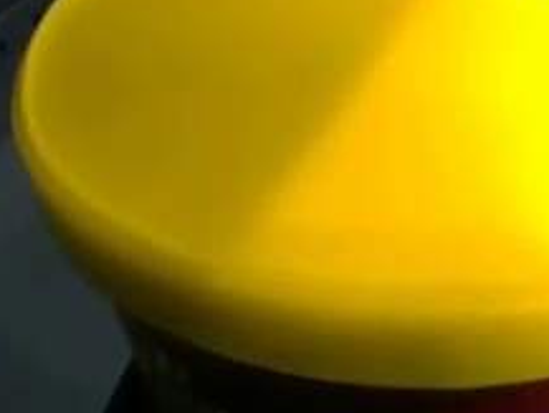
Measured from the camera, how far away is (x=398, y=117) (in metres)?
0.061

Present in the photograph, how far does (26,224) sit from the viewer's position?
0.367m

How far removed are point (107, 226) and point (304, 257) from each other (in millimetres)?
14

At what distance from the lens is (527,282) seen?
51 mm

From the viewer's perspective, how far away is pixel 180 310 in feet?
0.184

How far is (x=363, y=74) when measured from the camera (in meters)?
0.065

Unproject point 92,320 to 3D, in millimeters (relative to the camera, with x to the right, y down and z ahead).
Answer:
(-71, 45, 324)

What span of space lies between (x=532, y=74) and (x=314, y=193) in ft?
0.067

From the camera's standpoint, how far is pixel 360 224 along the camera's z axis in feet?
0.180

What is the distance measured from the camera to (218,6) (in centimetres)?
7.2

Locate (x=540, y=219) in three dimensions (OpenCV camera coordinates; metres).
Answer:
(0.018, 0.001, 0.054)

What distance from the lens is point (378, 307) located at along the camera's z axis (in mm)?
52

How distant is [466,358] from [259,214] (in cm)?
1.7

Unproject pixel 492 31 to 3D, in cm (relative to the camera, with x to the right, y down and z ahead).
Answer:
(1.7, -1.4, 6.7)

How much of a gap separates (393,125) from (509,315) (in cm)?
1.7

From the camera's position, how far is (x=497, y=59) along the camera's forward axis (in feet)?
0.214
